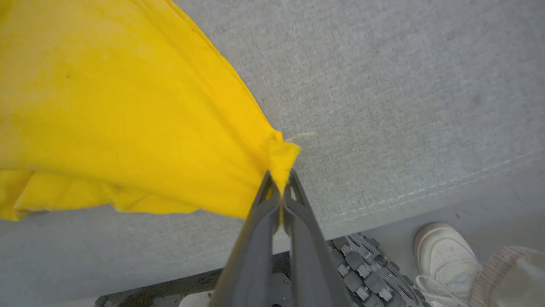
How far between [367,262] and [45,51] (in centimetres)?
36.7

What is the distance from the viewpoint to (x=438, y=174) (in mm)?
114

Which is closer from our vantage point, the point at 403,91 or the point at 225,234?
the point at 403,91

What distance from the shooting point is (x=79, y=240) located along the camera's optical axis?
0.164 metres

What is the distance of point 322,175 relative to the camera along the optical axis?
0.123 meters

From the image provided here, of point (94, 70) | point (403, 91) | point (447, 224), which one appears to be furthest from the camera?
point (447, 224)

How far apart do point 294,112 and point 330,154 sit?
0.102 ft

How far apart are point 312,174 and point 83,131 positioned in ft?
0.490

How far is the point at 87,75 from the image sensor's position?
12.9 centimetres

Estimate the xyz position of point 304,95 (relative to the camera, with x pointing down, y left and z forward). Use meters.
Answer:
(-0.032, -0.017, 0.114)

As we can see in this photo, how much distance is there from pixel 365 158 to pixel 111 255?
198mm

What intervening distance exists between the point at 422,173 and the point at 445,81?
0.161 feet

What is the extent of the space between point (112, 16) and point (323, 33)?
126 mm

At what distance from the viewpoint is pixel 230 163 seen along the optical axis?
0.123 metres

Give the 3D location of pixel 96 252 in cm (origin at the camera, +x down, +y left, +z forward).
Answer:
(7.9, 14.0, 16.2)

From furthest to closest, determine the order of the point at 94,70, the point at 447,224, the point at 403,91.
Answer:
the point at 447,224 > the point at 94,70 > the point at 403,91

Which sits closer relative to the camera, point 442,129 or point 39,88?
point 442,129

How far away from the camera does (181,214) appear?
0.475 ft

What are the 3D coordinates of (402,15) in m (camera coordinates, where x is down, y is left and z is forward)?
(-0.068, -0.064, 0.100)

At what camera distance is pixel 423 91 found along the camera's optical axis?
10.5 cm

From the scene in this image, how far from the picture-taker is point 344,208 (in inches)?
4.95

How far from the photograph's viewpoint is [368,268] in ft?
0.847
